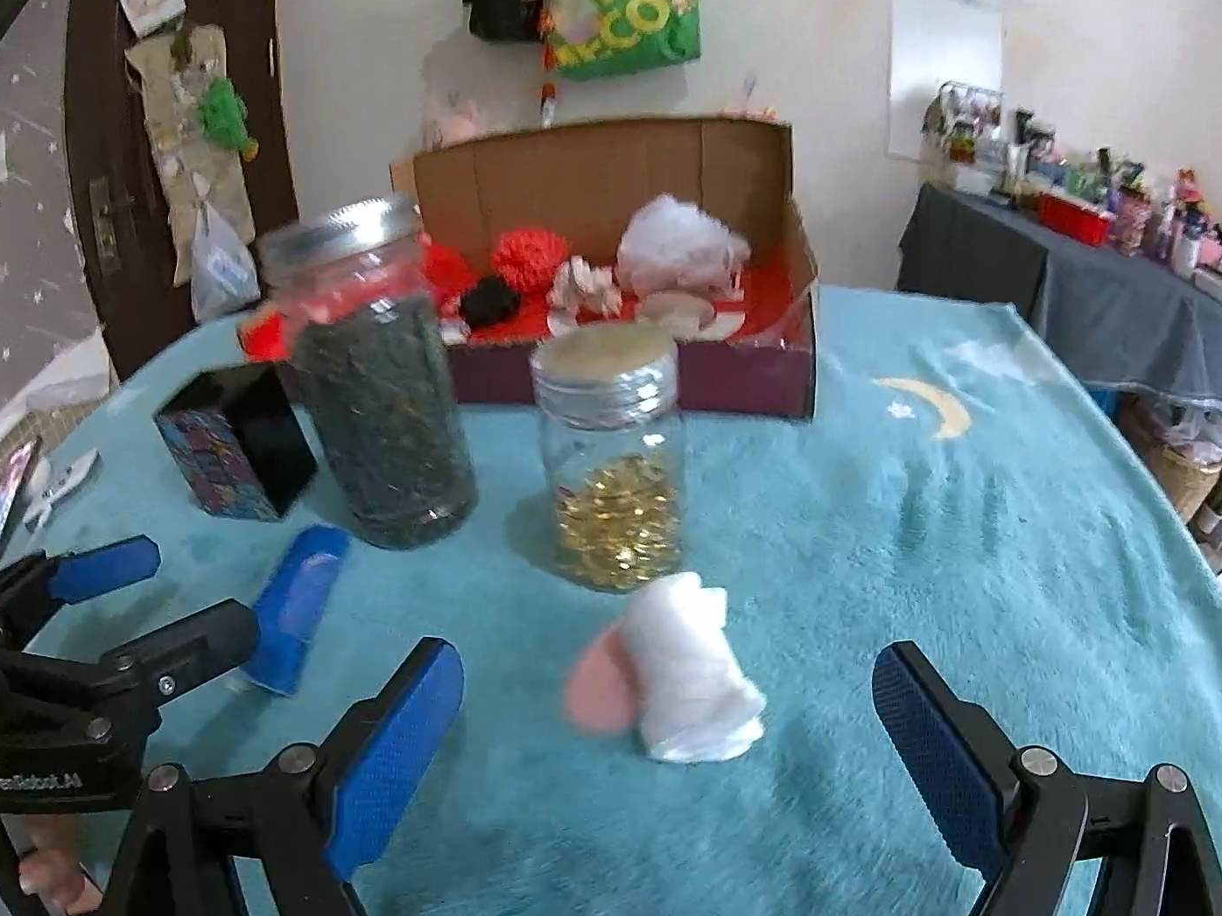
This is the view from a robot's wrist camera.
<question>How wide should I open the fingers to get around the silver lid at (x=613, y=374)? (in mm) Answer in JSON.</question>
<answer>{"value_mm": 39}</answer>
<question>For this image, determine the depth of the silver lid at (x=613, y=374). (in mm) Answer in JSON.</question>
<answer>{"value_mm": 134}</answer>
